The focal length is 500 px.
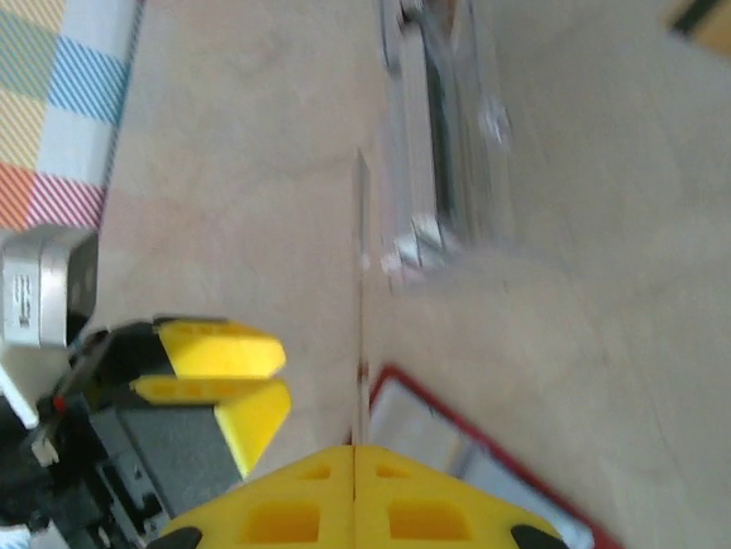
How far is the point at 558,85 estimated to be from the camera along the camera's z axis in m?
0.269

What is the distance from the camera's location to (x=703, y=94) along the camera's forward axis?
22.7cm

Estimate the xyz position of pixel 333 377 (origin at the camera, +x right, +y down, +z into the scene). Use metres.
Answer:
(-0.023, 0.073, 0.348)

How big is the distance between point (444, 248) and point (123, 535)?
0.596 feet

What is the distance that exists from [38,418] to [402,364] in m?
0.195

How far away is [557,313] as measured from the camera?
255 millimetres

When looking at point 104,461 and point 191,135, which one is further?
point 191,135

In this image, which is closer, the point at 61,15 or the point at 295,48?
the point at 295,48

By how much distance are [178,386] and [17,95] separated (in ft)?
1.926

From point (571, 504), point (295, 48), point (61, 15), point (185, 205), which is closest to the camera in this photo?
point (571, 504)

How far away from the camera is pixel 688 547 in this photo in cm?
20.9

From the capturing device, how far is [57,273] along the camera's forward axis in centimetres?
18.2

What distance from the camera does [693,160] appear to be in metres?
0.226

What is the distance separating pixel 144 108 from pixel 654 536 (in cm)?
63.5

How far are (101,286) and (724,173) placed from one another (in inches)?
25.07

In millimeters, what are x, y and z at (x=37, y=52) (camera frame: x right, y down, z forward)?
(-407, -275, 601)

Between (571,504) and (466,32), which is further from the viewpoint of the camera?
(571,504)

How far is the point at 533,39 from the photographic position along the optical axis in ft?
0.926

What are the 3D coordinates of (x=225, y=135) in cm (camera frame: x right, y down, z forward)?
(-13.4, -13.3, 47.3)

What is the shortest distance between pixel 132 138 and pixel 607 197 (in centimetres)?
56.6

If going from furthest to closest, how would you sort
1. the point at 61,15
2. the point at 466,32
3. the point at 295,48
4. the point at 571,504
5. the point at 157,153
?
the point at 61,15
the point at 157,153
the point at 295,48
the point at 571,504
the point at 466,32

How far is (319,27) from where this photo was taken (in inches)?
15.84

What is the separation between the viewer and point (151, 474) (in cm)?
19.0
